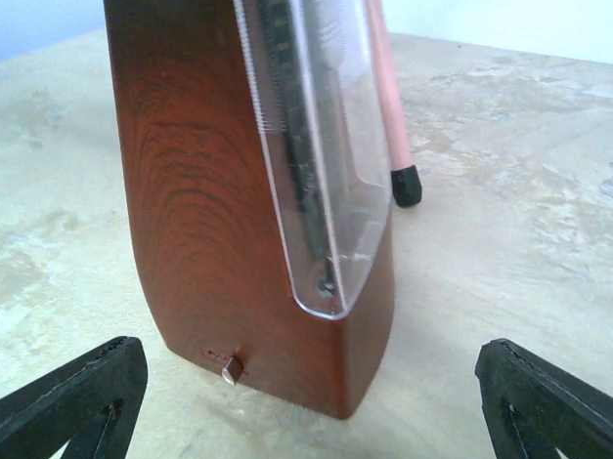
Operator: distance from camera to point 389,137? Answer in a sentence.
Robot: The estimated depth of point 389,137 from the camera is 25.0 cm.
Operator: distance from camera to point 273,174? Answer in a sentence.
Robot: The estimated depth of point 273,174 from the camera is 10.6 cm.
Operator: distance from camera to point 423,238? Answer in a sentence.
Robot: The estimated depth of point 423,238 from the camera is 24.2 cm.
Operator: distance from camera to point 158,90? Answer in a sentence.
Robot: The estimated depth of point 158,90 from the camera is 10.5 cm.
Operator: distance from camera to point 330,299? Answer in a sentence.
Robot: The estimated depth of point 330,299 from the camera is 12.9 cm.
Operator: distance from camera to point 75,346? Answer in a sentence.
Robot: The estimated depth of point 75,346 from the camera is 19.7 cm.
